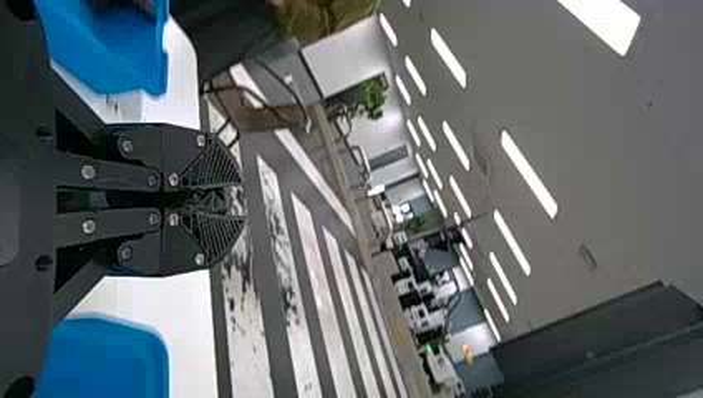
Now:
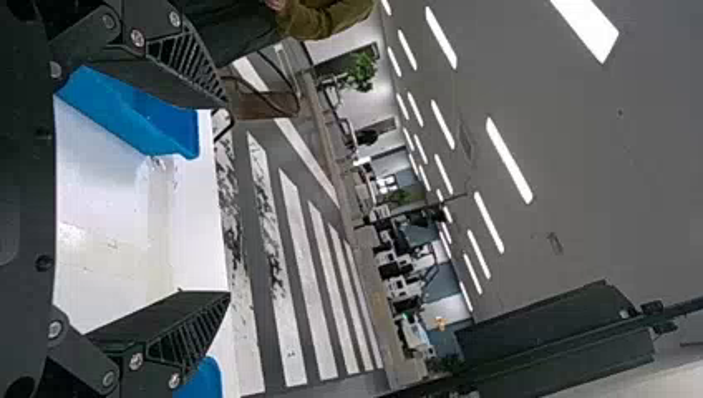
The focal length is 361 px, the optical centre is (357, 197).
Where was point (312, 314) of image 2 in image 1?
[330, 342]
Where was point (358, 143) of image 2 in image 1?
[372, 171]
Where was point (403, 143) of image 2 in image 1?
[416, 170]
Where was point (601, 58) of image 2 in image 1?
[621, 51]
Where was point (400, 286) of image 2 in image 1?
[422, 315]
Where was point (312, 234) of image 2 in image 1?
[328, 260]
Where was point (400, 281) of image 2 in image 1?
[422, 309]
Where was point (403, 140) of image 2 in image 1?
[416, 166]
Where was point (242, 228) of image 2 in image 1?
[252, 250]
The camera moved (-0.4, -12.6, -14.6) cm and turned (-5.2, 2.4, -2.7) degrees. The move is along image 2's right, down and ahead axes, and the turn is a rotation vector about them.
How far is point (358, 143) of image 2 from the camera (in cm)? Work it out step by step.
In image 1: (372, 171)
Lens distortion: small
Corrected for the turn = (372, 171) rotated by (5.2, -2.4, 2.7) degrees = (359, 138)
Disparity in y = 138 − 143 = -5 px, too small to triangulate
Depth ≈ 751.3 cm
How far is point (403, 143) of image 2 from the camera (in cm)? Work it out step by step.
In image 1: (416, 170)
Lens distortion: small
Corrected for the turn = (416, 170) rotated by (5.2, -2.4, 2.7) degrees = (403, 139)
Disparity in y = 139 − 143 = -4 px, too small to triangulate
Depth ≈ 766.2 cm
